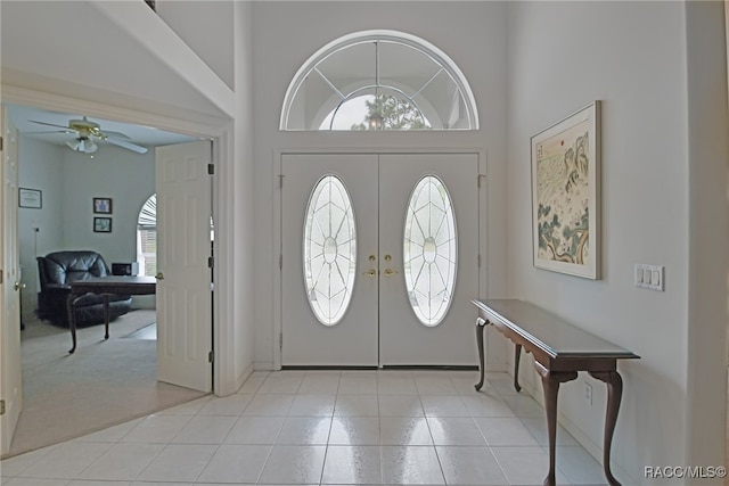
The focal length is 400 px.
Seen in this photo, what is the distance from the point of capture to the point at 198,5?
3.14m

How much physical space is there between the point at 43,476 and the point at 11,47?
2262mm

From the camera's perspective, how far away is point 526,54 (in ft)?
11.0

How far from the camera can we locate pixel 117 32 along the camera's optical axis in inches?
74.2

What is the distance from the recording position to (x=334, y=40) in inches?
151

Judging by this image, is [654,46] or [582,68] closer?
[654,46]

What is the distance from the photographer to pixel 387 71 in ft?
12.9

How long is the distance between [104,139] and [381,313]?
4032 mm

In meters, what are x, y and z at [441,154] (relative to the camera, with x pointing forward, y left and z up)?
(3.80, -0.72, 0.84)

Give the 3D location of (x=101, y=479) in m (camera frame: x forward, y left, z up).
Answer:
(2.16, 1.41, -1.27)

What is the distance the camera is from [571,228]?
8.43 ft

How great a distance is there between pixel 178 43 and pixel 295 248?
1987 mm

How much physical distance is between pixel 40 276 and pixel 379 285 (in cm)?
515

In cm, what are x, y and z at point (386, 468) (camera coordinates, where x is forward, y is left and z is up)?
(226, -12, -126)

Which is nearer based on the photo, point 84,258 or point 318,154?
point 318,154

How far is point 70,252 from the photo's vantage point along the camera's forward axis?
20.6 feet

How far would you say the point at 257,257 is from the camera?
3.84 metres

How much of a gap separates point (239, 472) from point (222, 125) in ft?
8.05

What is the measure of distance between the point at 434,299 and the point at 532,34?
7.87ft

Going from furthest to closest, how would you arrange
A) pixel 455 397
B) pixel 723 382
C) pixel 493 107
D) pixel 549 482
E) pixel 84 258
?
1. pixel 84 258
2. pixel 493 107
3. pixel 455 397
4. pixel 549 482
5. pixel 723 382

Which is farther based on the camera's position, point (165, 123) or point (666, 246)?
point (165, 123)

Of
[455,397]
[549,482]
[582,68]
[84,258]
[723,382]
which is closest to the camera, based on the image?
[723,382]

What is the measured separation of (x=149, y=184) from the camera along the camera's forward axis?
721 centimetres
